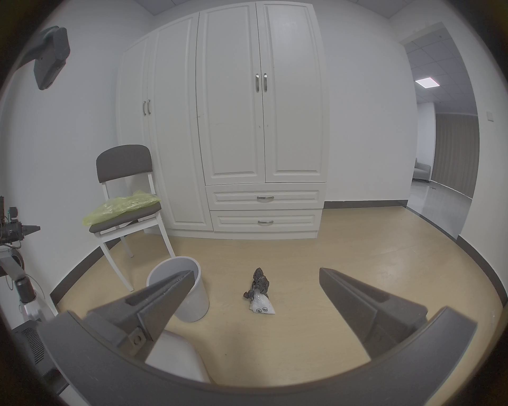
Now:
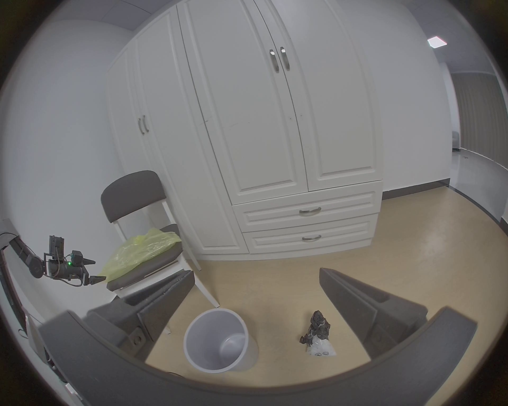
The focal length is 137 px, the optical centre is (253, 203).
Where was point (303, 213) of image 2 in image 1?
[260, 199]
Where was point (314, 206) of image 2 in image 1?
[268, 195]
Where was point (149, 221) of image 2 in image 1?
[129, 193]
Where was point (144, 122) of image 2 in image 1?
[148, 105]
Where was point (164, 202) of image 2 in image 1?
[150, 175]
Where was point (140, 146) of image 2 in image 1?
[139, 124]
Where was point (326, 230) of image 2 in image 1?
[277, 217]
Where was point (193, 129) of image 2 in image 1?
[187, 120]
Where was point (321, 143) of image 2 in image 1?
[279, 147]
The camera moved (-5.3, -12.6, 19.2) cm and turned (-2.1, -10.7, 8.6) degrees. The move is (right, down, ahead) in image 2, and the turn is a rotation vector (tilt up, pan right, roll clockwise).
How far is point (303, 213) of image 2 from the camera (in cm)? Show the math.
Same point in image 1: (260, 199)
Lens distortion: small
Without the rotation = (260, 199) rotated by (2.1, 10.7, -8.6) degrees = (285, 191)
Shift in y = 191 - 213 = -22 px
Pixels from centre = 191 - 203 = -12 px
Depth = (focal length · move down - pixels from centre · move ahead) / shift = (137 · (-12.6) - (-12) · 19.2) / (-22) = (-1726.2 - (-230.4)) / (-22) = -1495.8 / (-22) = 68.0 cm
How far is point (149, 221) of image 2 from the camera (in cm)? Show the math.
Same point in image 1: (129, 193)
Lens distortion: too large to triangulate
Estimated depth ≈ 95.6 cm
